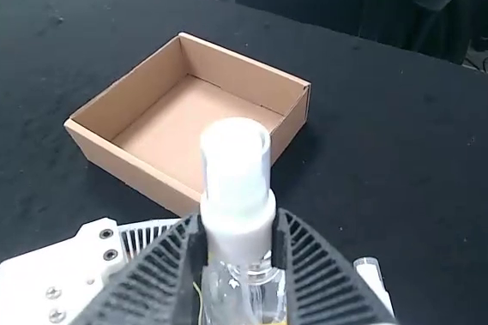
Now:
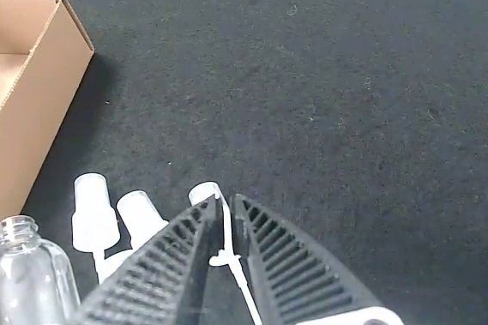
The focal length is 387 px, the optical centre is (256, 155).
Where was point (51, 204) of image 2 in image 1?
hidden
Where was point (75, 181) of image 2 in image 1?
hidden
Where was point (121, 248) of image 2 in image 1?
hidden
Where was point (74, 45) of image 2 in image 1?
[298, 114]
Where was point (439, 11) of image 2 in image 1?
out of view
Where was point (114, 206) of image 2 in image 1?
hidden
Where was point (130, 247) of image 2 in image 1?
hidden
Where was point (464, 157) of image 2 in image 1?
out of view
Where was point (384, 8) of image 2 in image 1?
out of view
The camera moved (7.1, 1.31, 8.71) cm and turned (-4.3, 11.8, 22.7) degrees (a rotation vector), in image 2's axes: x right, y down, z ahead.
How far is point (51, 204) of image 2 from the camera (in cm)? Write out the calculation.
Match in image 1: hidden, so can't triangulate
Depth: about 23.4 cm
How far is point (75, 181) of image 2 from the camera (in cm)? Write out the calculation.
Match in image 1: hidden, so can't triangulate
Depth: about 23.4 cm
